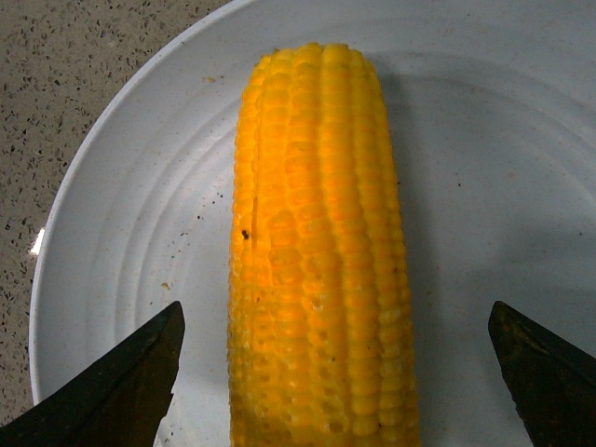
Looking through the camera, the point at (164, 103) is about 5 in away.
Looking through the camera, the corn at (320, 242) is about 3 in away.
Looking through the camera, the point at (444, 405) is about 5 in away.
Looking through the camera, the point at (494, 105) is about 4 in away.
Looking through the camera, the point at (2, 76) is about 6 in away.
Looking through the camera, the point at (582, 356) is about 3 in away.
